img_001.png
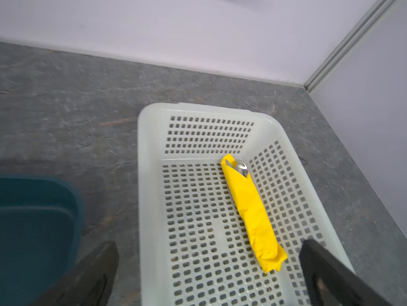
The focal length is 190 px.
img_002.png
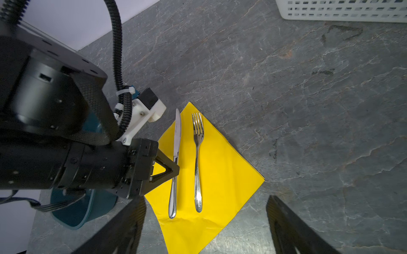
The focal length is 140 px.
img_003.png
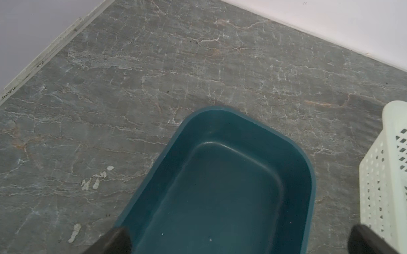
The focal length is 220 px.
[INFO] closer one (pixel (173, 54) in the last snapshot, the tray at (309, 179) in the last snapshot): tray at (309, 179) in the last snapshot
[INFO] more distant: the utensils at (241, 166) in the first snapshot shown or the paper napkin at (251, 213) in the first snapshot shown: utensils
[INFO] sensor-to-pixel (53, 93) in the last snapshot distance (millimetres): 342
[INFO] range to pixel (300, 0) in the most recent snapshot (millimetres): 459
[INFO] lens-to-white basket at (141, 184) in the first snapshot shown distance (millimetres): 215
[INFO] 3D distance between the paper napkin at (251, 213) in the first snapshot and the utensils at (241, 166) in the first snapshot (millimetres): 93
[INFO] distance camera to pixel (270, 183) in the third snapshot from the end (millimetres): 367
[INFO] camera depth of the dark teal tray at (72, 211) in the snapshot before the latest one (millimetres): 337
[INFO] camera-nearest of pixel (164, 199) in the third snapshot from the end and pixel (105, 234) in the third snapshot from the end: pixel (105, 234) in the third snapshot from the end
